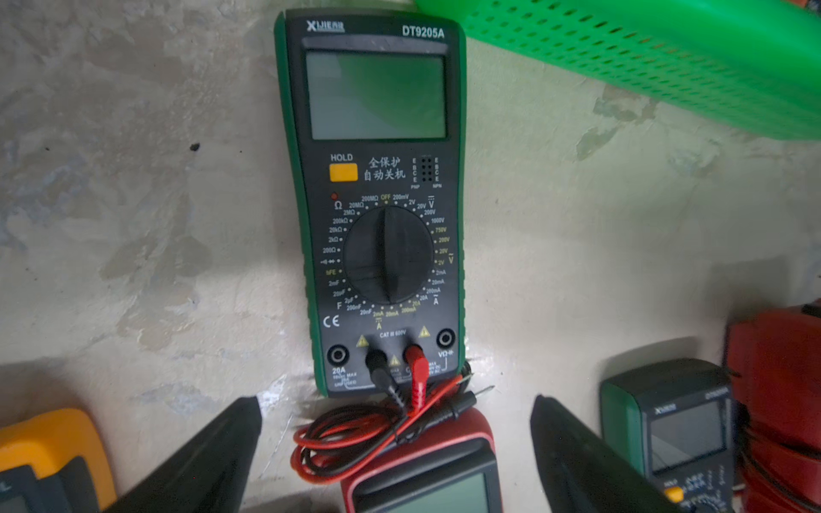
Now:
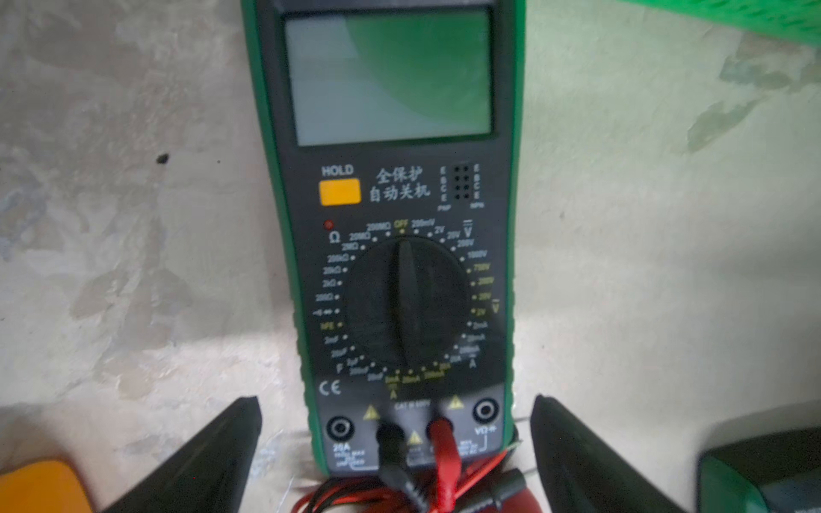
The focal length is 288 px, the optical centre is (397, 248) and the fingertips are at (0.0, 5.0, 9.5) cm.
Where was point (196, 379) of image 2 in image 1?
[211, 332]
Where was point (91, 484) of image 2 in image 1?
[105, 431]
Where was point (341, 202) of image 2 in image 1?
[344, 180]
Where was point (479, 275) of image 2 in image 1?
[439, 235]
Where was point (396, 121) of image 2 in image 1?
[381, 126]
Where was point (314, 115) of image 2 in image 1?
[324, 118]
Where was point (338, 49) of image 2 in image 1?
[343, 75]
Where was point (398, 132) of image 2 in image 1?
[383, 133]
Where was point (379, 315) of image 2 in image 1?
[369, 264]
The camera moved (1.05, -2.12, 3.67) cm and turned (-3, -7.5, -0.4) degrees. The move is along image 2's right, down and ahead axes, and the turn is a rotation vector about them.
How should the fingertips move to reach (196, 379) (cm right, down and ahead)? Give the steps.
In image 1: (211, 332)
Lens distortion: small
With the camera's turn undone = (211, 332) rotated by (3, 7.5, 0.4) degrees = (262, 310)
Shift in y = 310 - 379 = -69 px
Pixels from centre = 310 - 248 = 62 px
Depth = (focal length * move down - pixels from centre * move ahead) / shift = (288 * (-2.12) - 62 * 3.67) / (-69) = (-610.56 - 227.54) / (-69) = -838.1 / (-69) = 12.1 cm
Right of the camera ~ -8.4 cm
Down from the camera ~ 5.2 cm
From the fingertips = (right, down, depth) - fingertips = (-8.4, 5.2, 12.1) - (0.0, 5.0, 9.5) = (-8.4, 0.2, 2.6) cm
Between the fingers? no
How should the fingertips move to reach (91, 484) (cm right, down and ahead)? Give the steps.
In image 1: (105, 431)
Lens distortion: small
With the camera's turn undone = (105, 431) rotated by (3, 7.5, 0.4) degrees = (178, 391)
Shift in y = 391 - 484 = -93 px
Pixels from centre = 391 - 248 = 143 px
Depth = (focal length * move down - pixels from centre * move ahead) / shift = (288 * (-2.12) - 143 * 3.67) / (-93) = (-610.56 - 524.81) / (-93) = -1135.37 / (-93) = 12.2 cm
Right of the camera ~ -13.0 cm
Down from the camera ~ 9.4 cm
From the fingertips = (right, down, depth) - fingertips = (-13.0, 9.4, 12.2) - (0.0, 5.0, 9.5) = (-13.0, 4.4, 2.7) cm
Between the fingers? no
